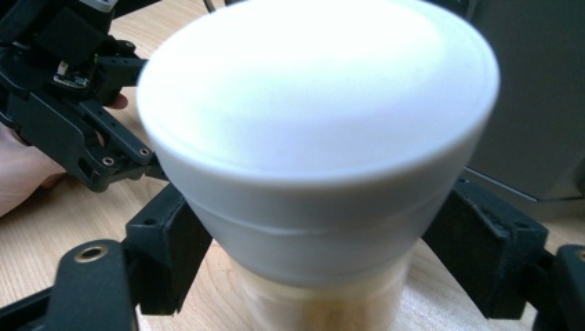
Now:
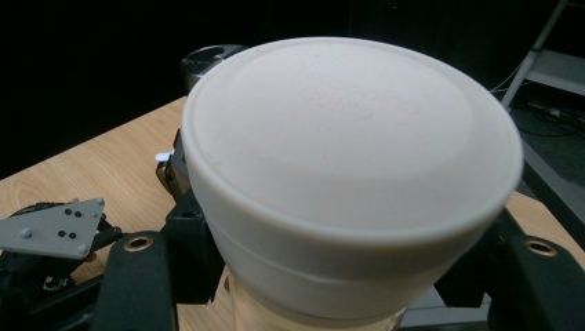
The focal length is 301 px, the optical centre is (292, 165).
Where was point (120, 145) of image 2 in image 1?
[146, 19]
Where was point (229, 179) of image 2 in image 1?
moved
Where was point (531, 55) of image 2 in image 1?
out of view
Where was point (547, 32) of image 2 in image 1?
out of view
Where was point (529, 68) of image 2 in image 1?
out of view
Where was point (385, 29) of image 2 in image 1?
out of view
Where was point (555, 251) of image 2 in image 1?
on the gripper
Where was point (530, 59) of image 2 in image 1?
out of view
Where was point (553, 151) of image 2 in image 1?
out of view
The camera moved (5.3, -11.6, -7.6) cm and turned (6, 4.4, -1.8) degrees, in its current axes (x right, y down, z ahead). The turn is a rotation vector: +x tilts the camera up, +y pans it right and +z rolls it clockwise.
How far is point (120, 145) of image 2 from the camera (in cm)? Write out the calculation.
In image 1: (146, 19)
Lens distortion: small
Corrected for the turn = (146, 19) rotated by (-6, -4.4, 1.8) degrees = (128, 47)
Parallax in y = 47 - 145 = -98 px
Pixels from centre = 47 - 165 = -118 px
Depth = (focal length * move down - pixels from centre * move ahead) / parallax = (301 * (-11.6) - (-118) * (-7.6)) / (-98) = (-3491.6 - 896.8) / (-98) = -4388.4 / (-98) = 44.8 cm
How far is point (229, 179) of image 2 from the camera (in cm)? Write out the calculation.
In image 1: it moved, so can't triangulate
Depth by eye: about 5.1 cm
